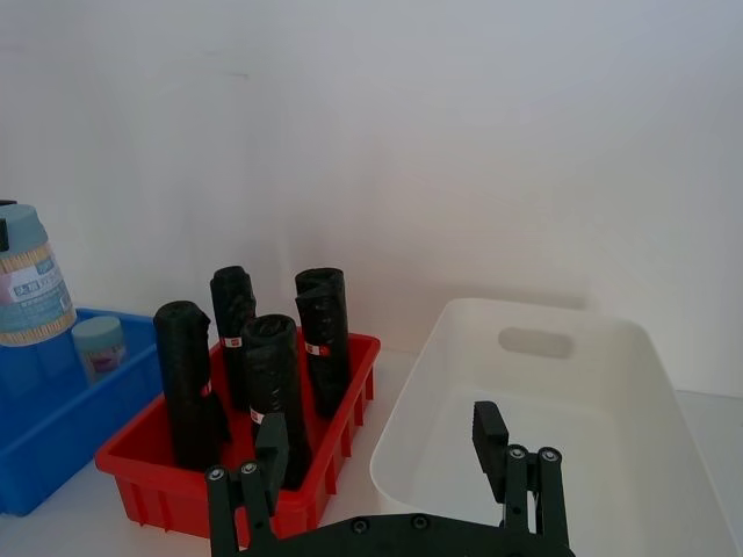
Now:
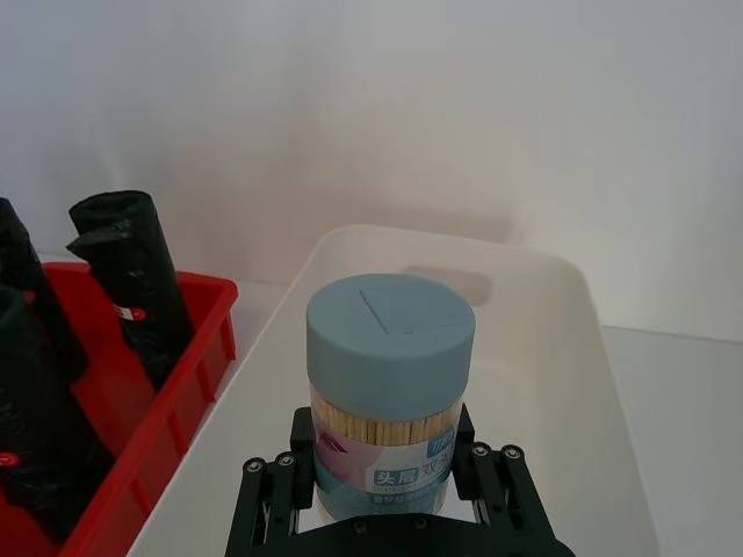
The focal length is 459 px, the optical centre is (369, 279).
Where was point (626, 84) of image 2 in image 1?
[664, 198]
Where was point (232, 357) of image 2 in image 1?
[371, 398]
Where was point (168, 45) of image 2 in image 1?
[340, 180]
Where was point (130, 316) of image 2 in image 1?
[318, 352]
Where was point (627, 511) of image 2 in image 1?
[690, 467]
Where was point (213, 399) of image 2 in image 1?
[362, 424]
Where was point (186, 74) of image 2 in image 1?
[348, 198]
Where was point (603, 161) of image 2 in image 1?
[654, 252]
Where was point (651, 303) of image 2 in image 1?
[714, 368]
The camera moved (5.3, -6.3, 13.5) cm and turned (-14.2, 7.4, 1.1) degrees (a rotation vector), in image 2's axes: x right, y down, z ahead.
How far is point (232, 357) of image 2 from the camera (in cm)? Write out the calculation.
Match in image 1: (371, 398)
Lens distortion: small
With the camera's turn undone = (371, 398) rotated by (14.2, -7.4, -1.1) degrees = (313, 282)
Parallax in x = 313 - 232 = 81 px
Pixels from centre = 313 - 369 = -56 px
Depth = (focal length * move right - pixels from centre * move ahead) / parallax = (459 * 5.3 - (-56) * 13.5) / 81 = (2432.7 - (-756)) / 81 = 3188.7 / 81 = 39.4 cm
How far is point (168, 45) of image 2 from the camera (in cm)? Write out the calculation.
Match in image 1: (340, 180)
Lens distortion: small
With the camera's turn undone = (340, 180) rotated by (14.2, -7.4, -1.1) degrees = (271, 49)
Parallax in x = 271 - 168 = 103 px
Pixels from centre = 271 - 369 = -98 px
Depth = (focal length * move right - pixels from centre * move ahead) / parallax = (459 * 5.3 - (-98) * 13.5) / 103 = (2432.7 - (-1323)) / 103 = 3755.7 / 103 = 36.5 cm
